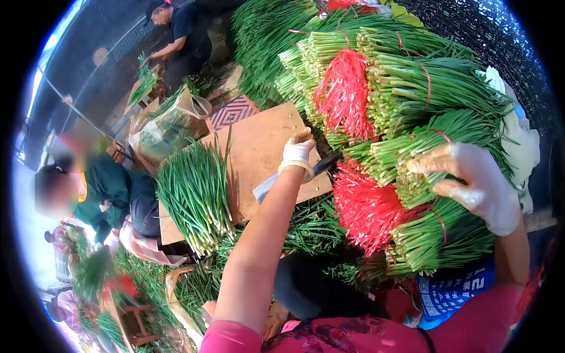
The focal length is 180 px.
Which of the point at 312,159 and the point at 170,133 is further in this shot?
the point at 170,133

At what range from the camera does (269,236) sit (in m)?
0.27

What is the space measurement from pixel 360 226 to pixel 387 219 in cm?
6.3

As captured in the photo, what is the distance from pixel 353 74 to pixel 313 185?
32.4 cm

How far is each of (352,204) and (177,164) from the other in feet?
2.10

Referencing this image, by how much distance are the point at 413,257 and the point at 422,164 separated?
224 millimetres

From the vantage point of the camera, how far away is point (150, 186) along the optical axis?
29.44 inches

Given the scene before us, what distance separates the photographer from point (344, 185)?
411 millimetres

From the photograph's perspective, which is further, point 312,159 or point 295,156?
point 312,159

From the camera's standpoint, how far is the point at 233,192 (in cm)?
57.1

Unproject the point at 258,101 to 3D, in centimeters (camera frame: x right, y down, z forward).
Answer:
(-23.5, -57.4, 127.7)

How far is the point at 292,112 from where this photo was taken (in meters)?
0.65

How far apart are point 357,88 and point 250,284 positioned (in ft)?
1.35

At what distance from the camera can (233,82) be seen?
4.634 ft

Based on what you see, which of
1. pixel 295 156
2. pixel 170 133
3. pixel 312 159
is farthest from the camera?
pixel 170 133

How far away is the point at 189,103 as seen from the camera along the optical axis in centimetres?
103.5

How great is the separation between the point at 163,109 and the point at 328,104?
1.36m

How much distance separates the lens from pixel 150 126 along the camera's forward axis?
2.961 feet

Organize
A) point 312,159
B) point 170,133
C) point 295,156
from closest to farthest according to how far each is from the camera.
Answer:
1. point 295,156
2. point 312,159
3. point 170,133

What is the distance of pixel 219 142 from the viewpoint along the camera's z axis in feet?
2.19

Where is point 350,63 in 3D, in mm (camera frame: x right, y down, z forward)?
(146, -271, 349)

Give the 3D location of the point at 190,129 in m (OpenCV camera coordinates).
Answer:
(-0.687, -0.330, 1.095)
